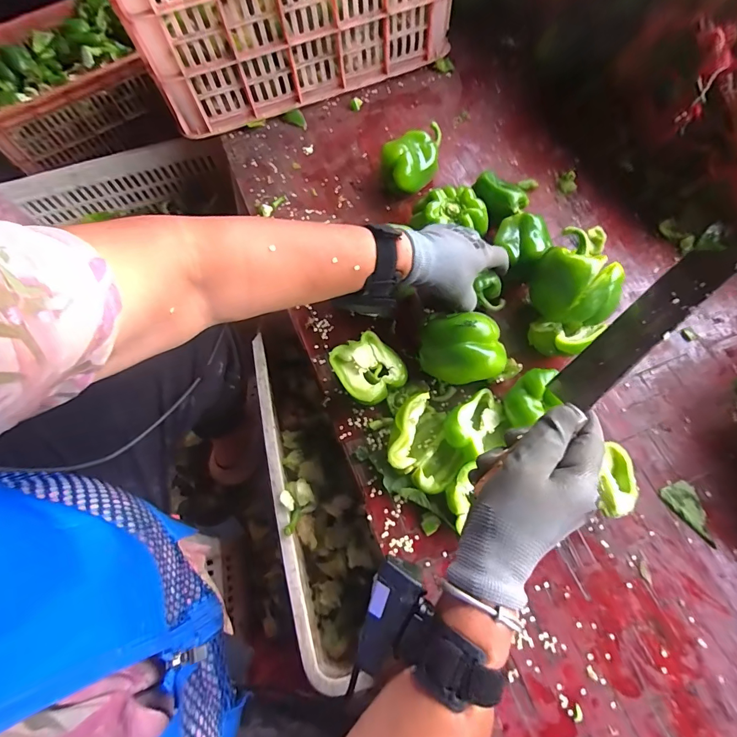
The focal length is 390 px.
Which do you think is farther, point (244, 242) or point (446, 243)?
point (446, 243)

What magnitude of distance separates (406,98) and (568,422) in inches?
25.34

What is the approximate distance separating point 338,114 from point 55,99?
0.669 metres

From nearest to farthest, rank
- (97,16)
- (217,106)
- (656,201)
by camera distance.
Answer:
1. (656,201)
2. (217,106)
3. (97,16)

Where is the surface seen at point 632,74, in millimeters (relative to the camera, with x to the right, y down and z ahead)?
(383, -427, 571)

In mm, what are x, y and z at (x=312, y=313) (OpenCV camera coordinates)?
(-76, -74, 532)

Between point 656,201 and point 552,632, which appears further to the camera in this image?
point 656,201

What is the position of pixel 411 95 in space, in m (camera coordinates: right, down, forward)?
(0.073, -0.469, 0.675)

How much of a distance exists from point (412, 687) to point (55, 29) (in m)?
1.464

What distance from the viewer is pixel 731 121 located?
17.89 inches

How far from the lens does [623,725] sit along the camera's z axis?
352mm

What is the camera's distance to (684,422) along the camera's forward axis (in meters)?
0.453

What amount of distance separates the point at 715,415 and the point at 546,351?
7.94 inches

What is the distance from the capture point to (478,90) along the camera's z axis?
67.7cm

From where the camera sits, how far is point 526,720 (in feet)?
1.176

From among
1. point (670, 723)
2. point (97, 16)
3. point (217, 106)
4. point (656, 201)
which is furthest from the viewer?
point (97, 16)

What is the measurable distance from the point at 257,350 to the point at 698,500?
0.575 metres

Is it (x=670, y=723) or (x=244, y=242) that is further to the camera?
(x=670, y=723)

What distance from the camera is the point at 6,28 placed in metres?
0.915

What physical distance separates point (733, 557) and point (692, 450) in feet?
0.354

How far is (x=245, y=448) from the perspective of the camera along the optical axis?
771 millimetres

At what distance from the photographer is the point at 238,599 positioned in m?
0.720

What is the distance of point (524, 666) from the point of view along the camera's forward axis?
37.4cm
